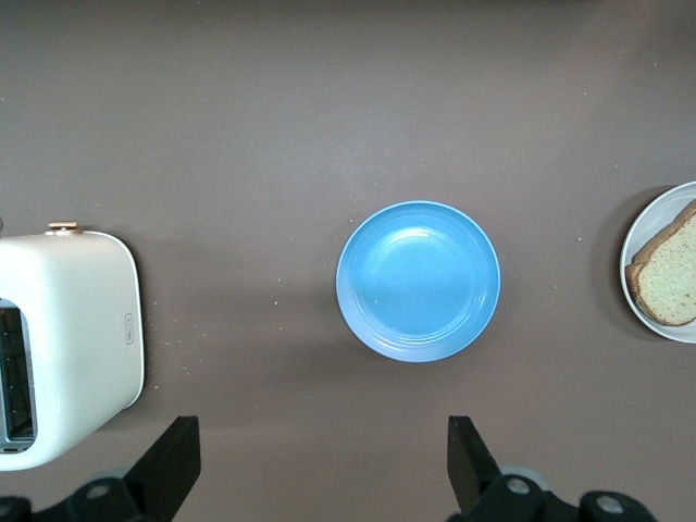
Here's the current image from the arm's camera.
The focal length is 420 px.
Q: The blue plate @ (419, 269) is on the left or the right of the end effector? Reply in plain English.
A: My answer: right.
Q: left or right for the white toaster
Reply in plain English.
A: Looks like left.
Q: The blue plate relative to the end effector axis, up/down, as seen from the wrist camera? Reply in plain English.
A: Just 2.6 cm up.
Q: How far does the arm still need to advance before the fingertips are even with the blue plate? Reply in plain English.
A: 36.5 cm from the fingertips.
